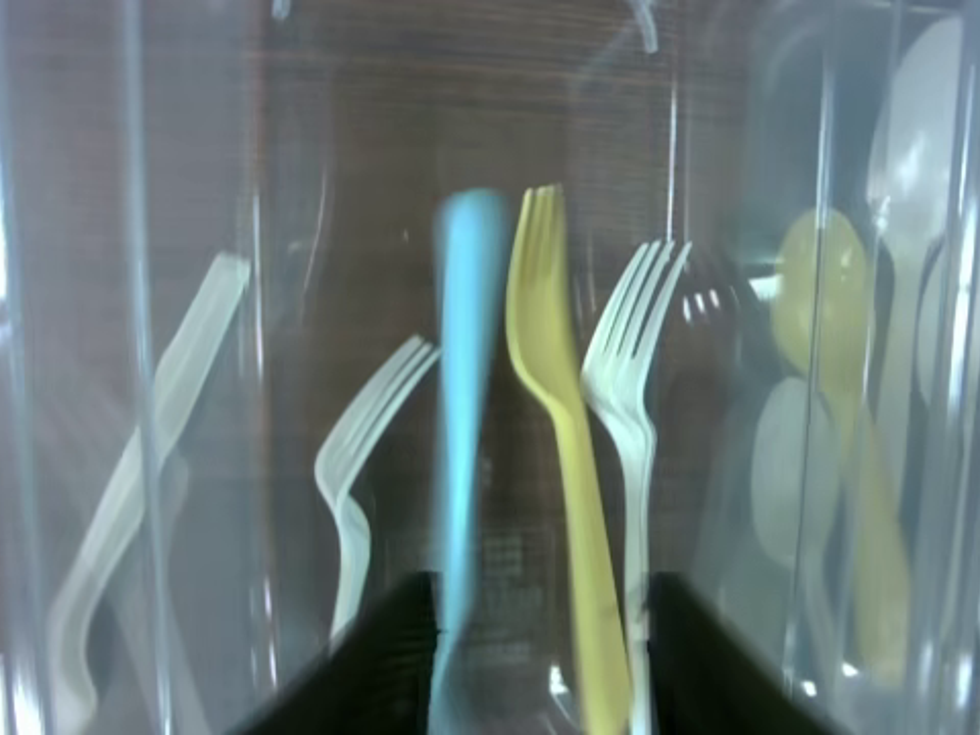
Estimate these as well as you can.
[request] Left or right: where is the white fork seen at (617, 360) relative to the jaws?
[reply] right
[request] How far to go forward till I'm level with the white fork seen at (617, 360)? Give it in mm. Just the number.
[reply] 103
